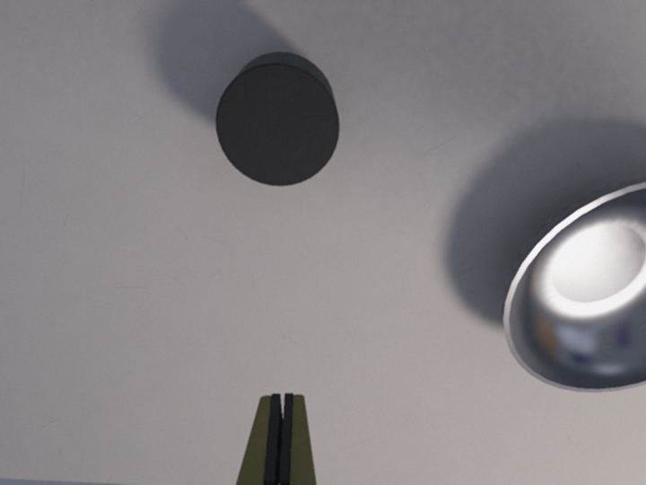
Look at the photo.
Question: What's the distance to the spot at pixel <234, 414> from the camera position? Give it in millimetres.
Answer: Approx. 342 millimetres

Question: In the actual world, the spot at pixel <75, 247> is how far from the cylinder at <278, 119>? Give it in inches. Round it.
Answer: Approx. 6 inches

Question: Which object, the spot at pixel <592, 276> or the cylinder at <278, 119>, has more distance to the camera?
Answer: The spot at pixel <592, 276>

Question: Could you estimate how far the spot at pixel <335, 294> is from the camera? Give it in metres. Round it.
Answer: Approx. 0.29 metres

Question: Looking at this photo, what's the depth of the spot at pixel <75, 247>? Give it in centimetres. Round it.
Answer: Approx. 27 centimetres

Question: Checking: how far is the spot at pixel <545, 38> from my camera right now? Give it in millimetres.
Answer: Approx. 222 millimetres

